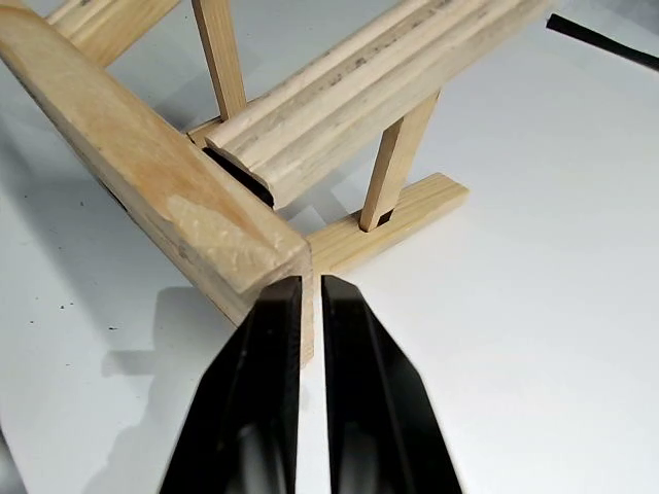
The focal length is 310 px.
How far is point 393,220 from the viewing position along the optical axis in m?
0.24

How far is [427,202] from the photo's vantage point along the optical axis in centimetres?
25.4

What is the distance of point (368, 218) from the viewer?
0.22 metres

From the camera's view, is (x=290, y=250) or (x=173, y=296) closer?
(x=290, y=250)

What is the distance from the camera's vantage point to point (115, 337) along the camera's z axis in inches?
8.46

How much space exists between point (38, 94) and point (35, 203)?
17.6 centimetres

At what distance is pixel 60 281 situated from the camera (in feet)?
0.75

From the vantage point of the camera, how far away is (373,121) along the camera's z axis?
12.3 cm

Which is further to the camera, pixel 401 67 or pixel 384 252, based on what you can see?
pixel 384 252

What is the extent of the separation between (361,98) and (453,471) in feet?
0.40

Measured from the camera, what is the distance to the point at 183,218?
0.330 feet

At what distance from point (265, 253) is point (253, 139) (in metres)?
0.04

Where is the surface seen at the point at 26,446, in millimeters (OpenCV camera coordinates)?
(-177, 109, 182)

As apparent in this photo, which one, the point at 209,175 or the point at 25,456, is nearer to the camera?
the point at 209,175

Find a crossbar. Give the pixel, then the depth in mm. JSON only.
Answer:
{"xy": [396, 165], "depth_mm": 181}

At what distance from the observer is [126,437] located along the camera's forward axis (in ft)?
0.62

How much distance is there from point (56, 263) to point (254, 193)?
0.22 metres

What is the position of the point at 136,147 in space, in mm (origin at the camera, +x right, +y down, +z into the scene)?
(-67, -42, 112)
